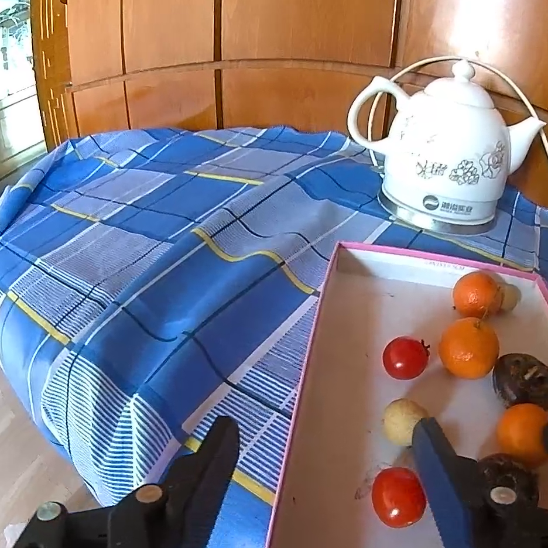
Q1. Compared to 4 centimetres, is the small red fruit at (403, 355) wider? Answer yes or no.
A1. no

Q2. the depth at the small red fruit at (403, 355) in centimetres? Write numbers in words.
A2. twenty-two centimetres

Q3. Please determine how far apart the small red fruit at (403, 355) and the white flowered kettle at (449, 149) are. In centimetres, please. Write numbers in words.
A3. twenty-four centimetres

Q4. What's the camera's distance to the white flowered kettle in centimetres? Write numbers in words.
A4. thirty-two centimetres

